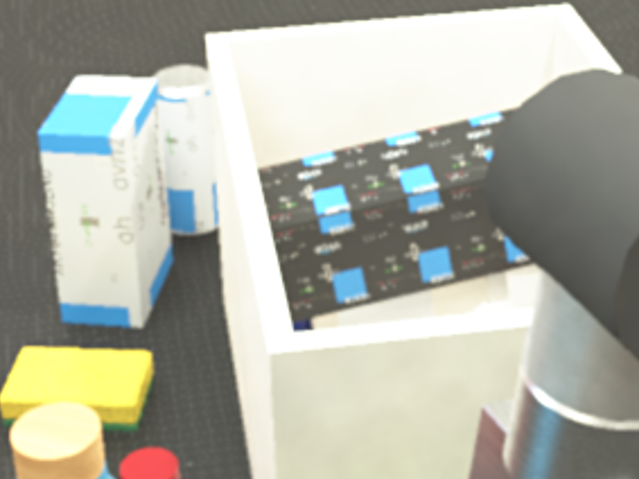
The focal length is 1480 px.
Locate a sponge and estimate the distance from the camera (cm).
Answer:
(80, 380), 101.2 cm

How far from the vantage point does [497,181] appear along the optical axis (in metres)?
0.547

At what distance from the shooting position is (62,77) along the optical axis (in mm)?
1488

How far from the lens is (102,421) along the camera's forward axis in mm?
999

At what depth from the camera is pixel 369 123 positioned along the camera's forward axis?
1060 mm

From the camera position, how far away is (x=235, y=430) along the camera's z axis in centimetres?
100.0

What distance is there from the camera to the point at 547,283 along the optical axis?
54.1cm
